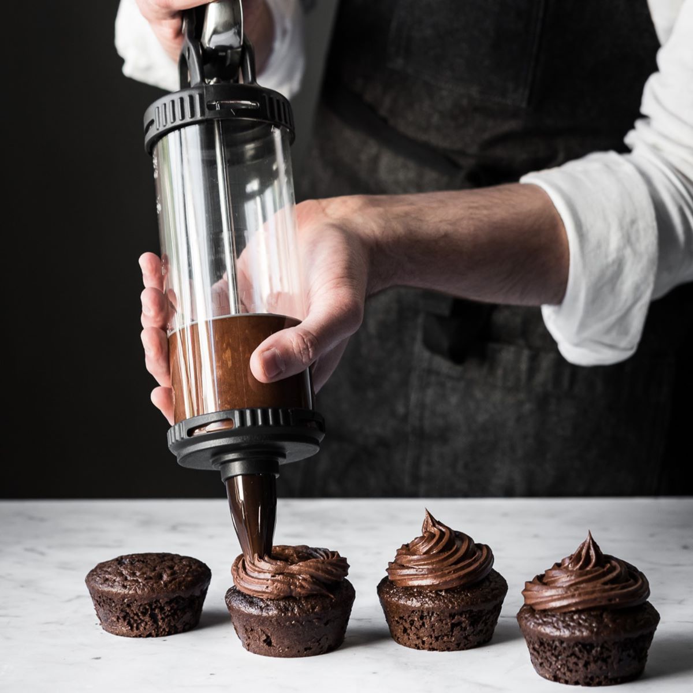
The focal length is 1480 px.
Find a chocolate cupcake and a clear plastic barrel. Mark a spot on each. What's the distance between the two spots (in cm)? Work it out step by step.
Chocolate cupcake: pixel (588, 619), depth ~ 70.1 cm
Clear plastic barrel: pixel (226, 261), depth ~ 73.9 cm
Offset across the image ~ 24.5 cm
Depth offset = 73.9 - 70.1 = 3.8 cm
Distance = sqrt(offset across the image**2 + depth offset**2) = sqrt(24.5**2 + 3.8**2) = 24.8 cm
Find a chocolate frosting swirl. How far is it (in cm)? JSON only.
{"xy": [587, 582], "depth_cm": 70.9}
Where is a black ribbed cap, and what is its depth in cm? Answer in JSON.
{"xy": [216, 110], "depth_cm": 71.5}
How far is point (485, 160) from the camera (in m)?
1.024
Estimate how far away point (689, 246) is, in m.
0.887
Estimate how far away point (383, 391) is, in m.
1.095
